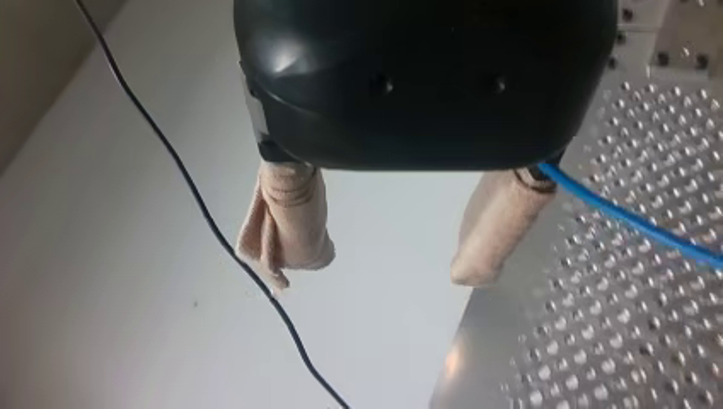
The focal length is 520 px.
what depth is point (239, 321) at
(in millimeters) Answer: Roughly 1345 millimeters.
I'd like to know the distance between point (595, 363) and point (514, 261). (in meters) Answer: ~0.099 meters
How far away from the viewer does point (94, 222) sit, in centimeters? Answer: I'd estimate 172.6 centimeters.
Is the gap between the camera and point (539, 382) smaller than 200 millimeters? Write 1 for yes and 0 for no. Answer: 0
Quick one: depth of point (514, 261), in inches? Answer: Estimated at 17.1 inches.
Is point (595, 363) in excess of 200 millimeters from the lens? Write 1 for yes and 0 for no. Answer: 1
